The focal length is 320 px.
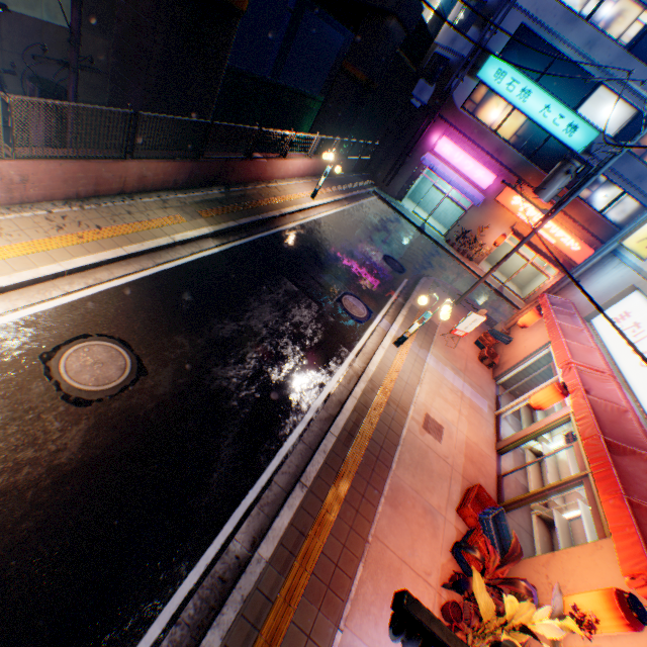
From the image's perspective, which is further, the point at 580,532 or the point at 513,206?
the point at 513,206

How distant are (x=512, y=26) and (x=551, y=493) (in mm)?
23922

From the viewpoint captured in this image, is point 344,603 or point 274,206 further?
point 274,206

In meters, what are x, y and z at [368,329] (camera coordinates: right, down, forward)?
(1.56, 0.19, 11.21)

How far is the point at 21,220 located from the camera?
673 centimetres

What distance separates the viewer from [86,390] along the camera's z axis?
5.45 m

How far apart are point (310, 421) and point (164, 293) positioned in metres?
4.56

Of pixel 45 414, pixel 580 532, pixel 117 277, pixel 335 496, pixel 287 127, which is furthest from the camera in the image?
pixel 287 127

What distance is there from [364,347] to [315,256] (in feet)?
14.6

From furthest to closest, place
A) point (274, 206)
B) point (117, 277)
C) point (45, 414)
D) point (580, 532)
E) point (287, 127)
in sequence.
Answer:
point (287, 127) > point (274, 206) > point (580, 532) > point (117, 277) > point (45, 414)

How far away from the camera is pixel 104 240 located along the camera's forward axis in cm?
752

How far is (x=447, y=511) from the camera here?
744 centimetres

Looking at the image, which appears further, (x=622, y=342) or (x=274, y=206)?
(x=274, y=206)

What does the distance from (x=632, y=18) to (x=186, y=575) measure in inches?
1143

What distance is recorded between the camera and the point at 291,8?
51.9 metres

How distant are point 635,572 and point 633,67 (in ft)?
79.9

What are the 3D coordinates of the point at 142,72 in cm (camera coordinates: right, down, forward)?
(-500, -692, 891)

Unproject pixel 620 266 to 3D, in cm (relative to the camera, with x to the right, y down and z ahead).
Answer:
(1024, -197, 1116)

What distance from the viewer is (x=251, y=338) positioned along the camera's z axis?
814cm

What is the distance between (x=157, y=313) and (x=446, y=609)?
8.02 m

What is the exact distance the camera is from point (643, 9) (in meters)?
16.4

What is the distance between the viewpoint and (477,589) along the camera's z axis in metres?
5.36

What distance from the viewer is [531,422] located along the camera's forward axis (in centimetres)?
1213
